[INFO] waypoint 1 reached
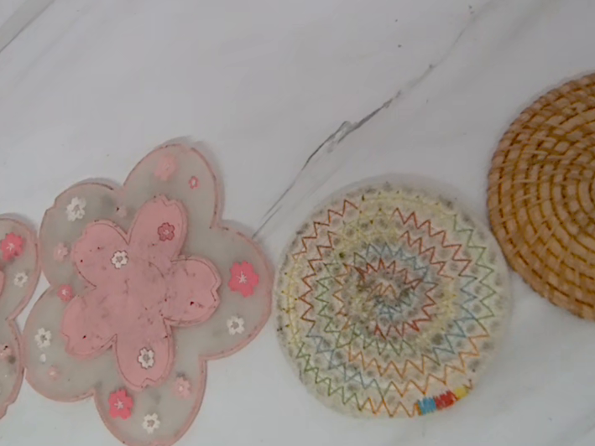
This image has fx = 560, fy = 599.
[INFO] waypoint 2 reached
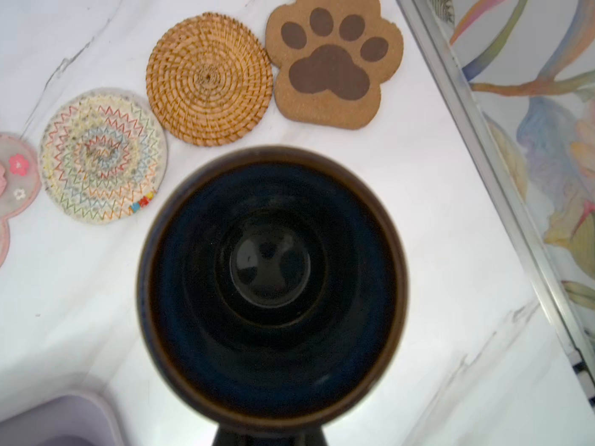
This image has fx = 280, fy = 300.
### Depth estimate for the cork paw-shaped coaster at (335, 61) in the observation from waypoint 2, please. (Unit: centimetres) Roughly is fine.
Around 24 centimeters.

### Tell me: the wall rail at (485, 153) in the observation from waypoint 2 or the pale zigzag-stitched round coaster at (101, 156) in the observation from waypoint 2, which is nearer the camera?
The pale zigzag-stitched round coaster is nearer.

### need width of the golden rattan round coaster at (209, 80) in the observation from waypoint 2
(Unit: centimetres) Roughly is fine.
10 centimeters

